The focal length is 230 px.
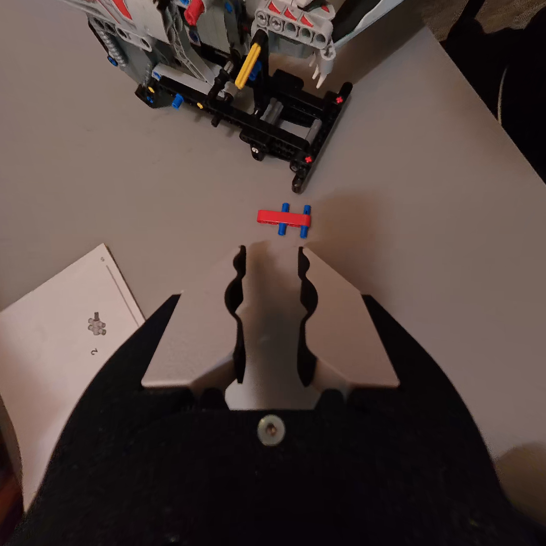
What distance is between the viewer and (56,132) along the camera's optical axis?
0.670 ft

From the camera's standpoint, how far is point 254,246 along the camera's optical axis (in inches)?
6.81

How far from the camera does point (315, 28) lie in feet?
0.364

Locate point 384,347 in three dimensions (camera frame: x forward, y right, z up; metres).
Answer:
(0.073, 0.036, -0.024)

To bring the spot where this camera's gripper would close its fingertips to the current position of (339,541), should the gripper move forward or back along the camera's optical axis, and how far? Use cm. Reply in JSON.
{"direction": "back", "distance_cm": 11.6}

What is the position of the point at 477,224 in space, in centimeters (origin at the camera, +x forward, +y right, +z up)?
(15.8, 14.1, 3.4)

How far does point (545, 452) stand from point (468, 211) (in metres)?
0.154

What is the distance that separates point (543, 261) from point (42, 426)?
369mm

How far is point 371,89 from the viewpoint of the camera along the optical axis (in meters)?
0.179

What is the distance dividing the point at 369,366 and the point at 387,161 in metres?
0.161

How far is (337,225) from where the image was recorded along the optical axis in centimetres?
16.8

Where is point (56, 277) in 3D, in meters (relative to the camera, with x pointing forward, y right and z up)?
(0.185, -0.176, -0.004)

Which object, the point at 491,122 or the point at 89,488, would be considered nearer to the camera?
the point at 89,488

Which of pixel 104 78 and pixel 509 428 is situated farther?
pixel 104 78

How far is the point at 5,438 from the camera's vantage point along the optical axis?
6.80 inches

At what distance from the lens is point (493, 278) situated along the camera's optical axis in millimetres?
152

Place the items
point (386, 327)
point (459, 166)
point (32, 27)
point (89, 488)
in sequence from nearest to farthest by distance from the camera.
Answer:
point (89, 488) → point (386, 327) → point (459, 166) → point (32, 27)

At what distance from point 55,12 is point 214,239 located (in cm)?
28.4

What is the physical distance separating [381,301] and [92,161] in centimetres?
26.1

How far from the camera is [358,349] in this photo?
0.239ft

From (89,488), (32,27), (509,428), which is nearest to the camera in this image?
(89,488)

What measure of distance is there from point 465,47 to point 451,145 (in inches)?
8.16

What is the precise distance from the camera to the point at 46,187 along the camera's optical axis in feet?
0.650

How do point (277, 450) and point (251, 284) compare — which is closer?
point (277, 450)

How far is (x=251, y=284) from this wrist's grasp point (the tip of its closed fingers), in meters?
0.033

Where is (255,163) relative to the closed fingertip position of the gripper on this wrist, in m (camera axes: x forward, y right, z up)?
(0.029, -0.014, 0.073)

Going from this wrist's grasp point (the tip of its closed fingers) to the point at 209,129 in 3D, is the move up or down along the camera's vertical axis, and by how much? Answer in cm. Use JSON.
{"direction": "up", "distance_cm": 10.4}
